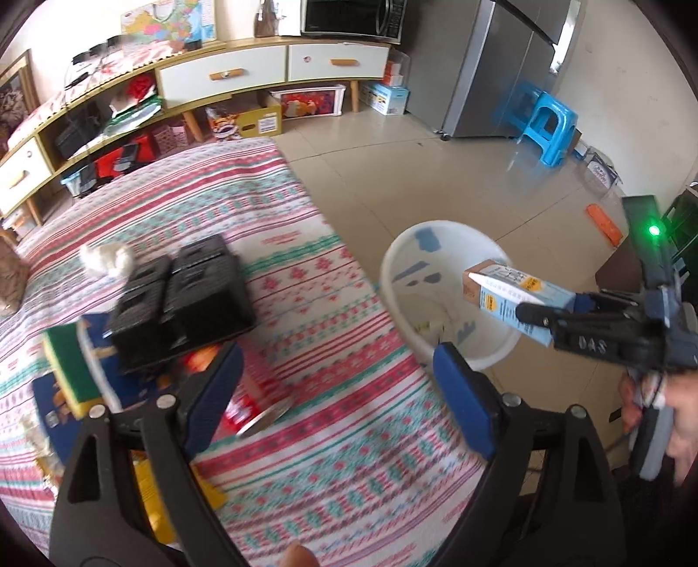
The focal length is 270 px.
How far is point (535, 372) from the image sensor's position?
0.527 m

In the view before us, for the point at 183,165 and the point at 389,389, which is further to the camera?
the point at 183,165

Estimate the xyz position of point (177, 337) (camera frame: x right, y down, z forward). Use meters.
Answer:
(-0.097, 0.038, 0.140)

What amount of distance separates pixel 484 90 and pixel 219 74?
1.103 metres

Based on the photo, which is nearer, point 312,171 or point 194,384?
point 194,384

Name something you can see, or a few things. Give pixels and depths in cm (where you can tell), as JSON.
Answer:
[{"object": "bin", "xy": [392, 279]}, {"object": "black slotted box", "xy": [183, 301], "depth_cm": 13.8}, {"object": "green-yellow sponge", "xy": [72, 375]}, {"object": "white crumpled tissue", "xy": [107, 259], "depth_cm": 19.7}, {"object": "table", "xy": [340, 471], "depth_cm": 15.4}]

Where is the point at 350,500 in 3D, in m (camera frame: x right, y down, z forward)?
(0.009, 0.161, 0.141)

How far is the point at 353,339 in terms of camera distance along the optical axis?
0.720 feet

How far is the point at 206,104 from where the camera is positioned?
0.748 meters

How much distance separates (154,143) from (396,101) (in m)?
1.140

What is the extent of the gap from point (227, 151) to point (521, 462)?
1.421 ft

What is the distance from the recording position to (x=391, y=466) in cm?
15.9

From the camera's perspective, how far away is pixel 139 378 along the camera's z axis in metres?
0.139

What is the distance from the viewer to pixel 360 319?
23.0 centimetres

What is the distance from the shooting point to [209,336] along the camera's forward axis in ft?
0.487

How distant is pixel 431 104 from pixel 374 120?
0.294 meters

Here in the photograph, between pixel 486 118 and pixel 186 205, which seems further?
pixel 486 118

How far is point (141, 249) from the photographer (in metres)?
0.239
